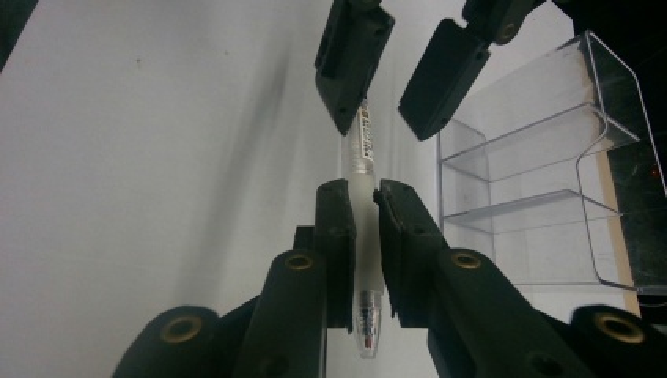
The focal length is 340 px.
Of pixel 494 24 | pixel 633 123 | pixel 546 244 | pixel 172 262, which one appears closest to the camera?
pixel 494 24

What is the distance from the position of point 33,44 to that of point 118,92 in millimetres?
32

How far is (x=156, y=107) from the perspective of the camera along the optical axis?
0.498 ft

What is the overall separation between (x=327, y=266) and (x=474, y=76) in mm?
93

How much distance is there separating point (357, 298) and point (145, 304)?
0.093m

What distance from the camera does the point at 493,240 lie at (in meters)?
0.189

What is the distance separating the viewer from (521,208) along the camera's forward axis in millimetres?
177

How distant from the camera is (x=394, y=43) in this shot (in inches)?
9.85

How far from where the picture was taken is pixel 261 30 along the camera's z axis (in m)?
0.192

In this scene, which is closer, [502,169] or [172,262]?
[172,262]

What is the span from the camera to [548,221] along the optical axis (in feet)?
0.538

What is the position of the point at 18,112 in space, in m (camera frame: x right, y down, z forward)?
(-0.116, -0.028, 0.126)

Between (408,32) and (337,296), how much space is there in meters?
0.243

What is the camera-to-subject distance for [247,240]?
15.8cm

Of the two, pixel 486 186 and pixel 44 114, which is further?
pixel 486 186

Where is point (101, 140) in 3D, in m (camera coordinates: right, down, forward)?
(-0.093, -0.019, 0.137)

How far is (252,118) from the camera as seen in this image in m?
0.175
